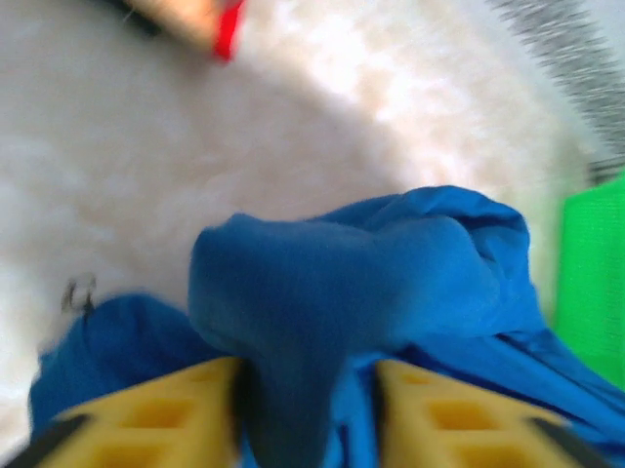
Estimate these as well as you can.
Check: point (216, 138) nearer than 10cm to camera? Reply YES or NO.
NO

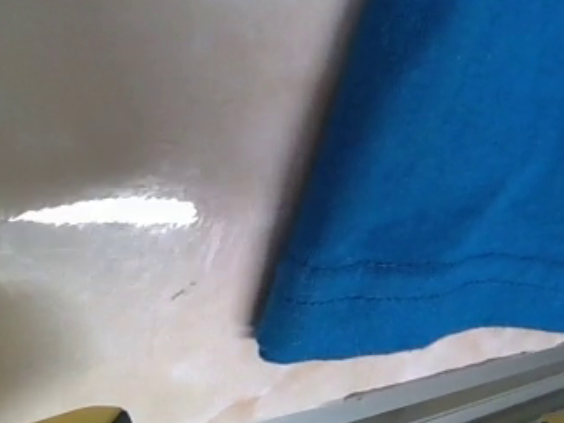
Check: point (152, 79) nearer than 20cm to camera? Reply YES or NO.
YES

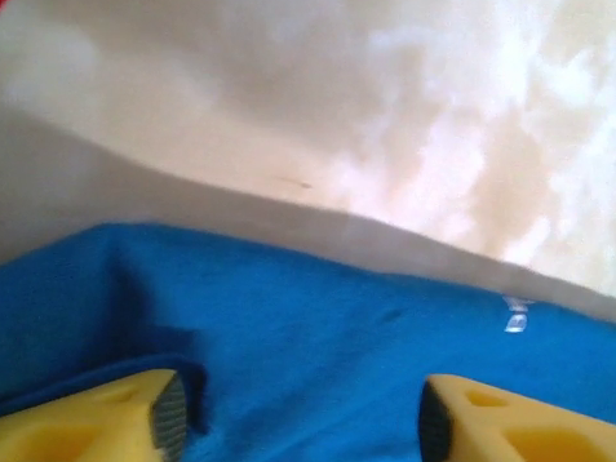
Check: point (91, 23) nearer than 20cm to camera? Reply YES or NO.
YES

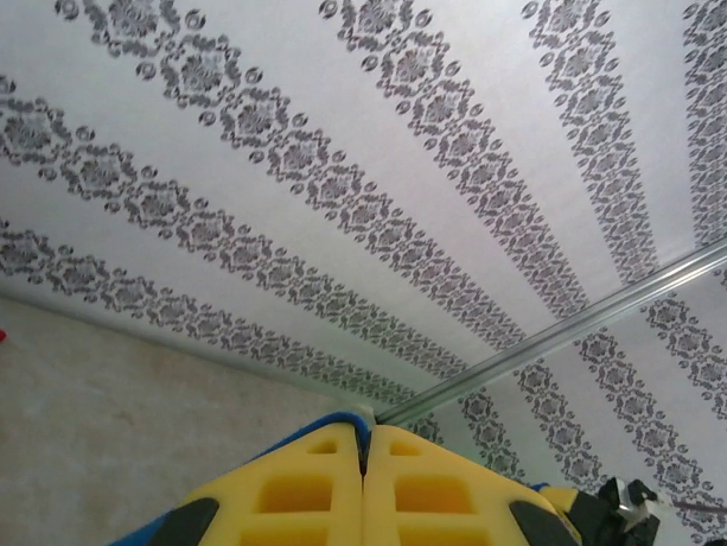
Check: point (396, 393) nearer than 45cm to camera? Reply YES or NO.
NO

